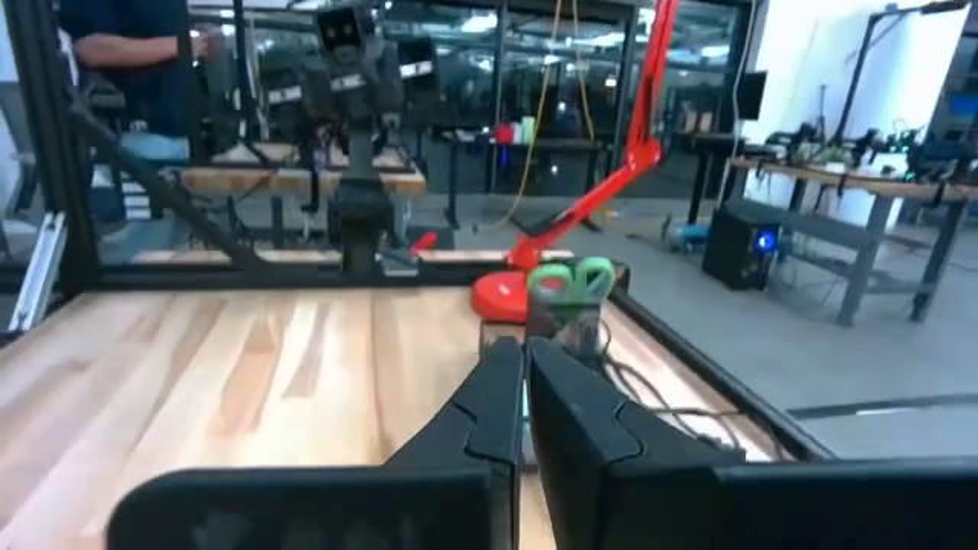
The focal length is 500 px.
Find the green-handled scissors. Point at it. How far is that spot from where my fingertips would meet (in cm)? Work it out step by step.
Where the fingertips would meet: pixel (536, 357), depth ≈ 10.9 cm
Green-handled scissors: pixel (566, 284), depth ≈ 43.8 cm
Forward = object depth − fingertip depth = 43.8 − 10.9 = 32.9 cm
Right of the fingertips ≈ 5.8 cm
Down from the fingertips ≈ -0.7 cm
Straight-line distance = √(forward² + right² + down²) = √(32.9² + 5.8² + (-0.7)²) = 33.4 cm
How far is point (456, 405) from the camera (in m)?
0.07
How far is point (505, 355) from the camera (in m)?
0.09
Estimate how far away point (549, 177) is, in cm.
485.8
